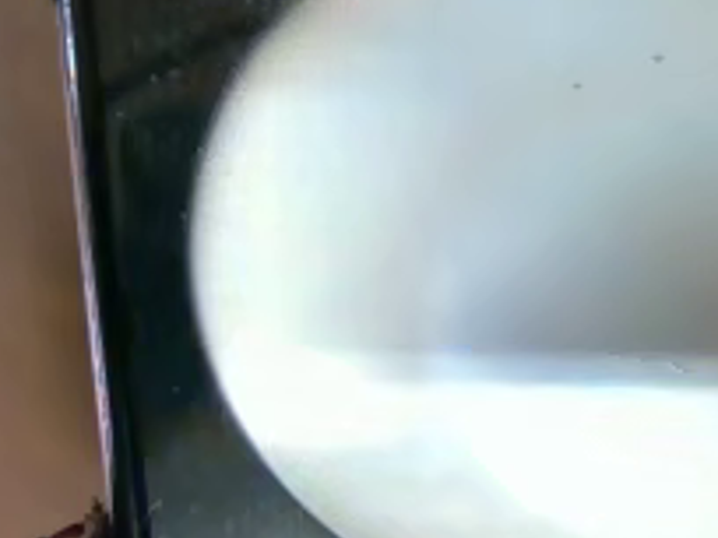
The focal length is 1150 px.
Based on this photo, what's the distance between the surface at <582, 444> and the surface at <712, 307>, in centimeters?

Approximately 1.3 cm

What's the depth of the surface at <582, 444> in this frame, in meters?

Approximately 0.077 m

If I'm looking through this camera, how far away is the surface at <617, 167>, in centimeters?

Approximately 6.9 cm

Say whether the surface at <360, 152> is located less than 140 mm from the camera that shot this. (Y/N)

Y

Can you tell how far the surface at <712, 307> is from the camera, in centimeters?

Approximately 7.1 cm

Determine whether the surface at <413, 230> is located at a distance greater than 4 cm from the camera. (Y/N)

Y

